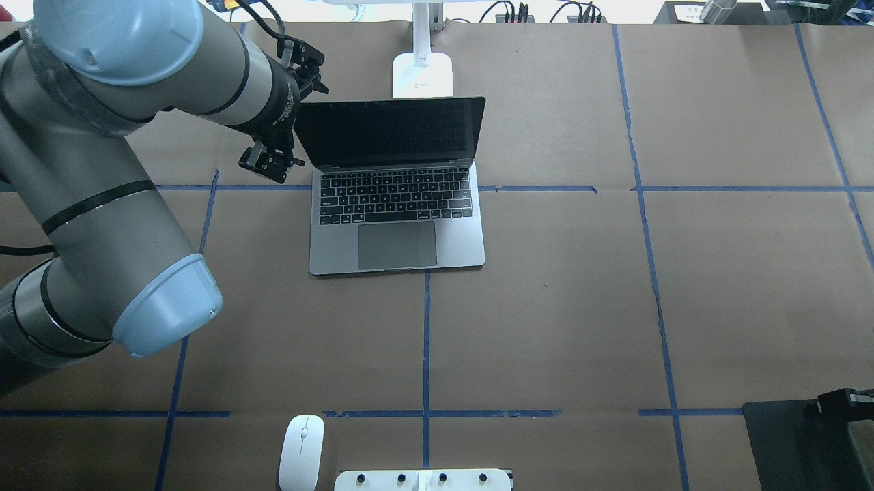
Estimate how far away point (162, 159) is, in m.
0.919
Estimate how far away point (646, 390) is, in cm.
77.1
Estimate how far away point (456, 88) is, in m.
0.980
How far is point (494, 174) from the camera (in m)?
0.911
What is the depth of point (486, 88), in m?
0.983
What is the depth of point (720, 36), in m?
1.032
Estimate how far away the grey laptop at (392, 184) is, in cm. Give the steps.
Real span ≈ 30.3 cm
Opposite edges: (310, 187), (473, 182)
Apparent span = sqrt((473 - 310)^2 + (187 - 182)^2) = 163 px
Focal length ≈ 480 px
Depth = focal length * real span / apparent span = 480 * 30.3 / 163 = 89.2 cm
